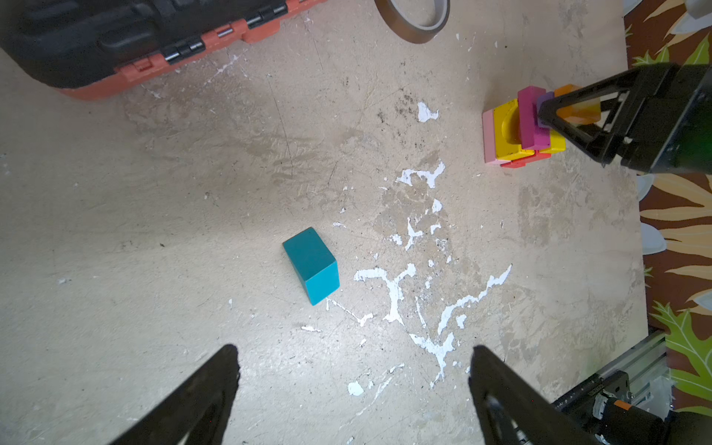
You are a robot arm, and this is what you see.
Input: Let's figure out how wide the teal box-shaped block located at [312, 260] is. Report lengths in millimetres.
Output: 30 mm
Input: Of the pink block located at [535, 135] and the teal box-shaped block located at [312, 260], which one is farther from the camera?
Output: the pink block
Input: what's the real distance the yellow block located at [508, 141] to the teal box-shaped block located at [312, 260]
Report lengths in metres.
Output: 0.257 m
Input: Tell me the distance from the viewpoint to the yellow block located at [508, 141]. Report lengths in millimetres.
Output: 291 mm
